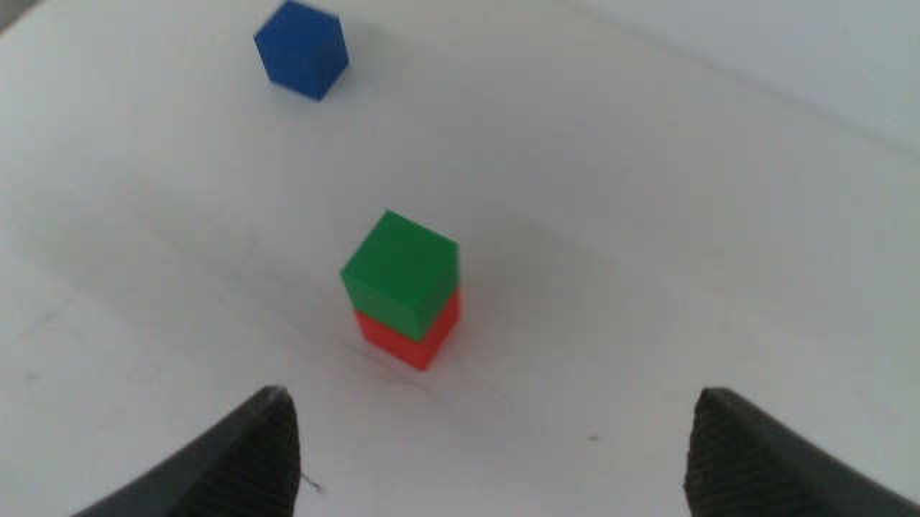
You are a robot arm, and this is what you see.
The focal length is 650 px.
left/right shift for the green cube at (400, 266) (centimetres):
4 to the left
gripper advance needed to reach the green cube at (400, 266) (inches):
9
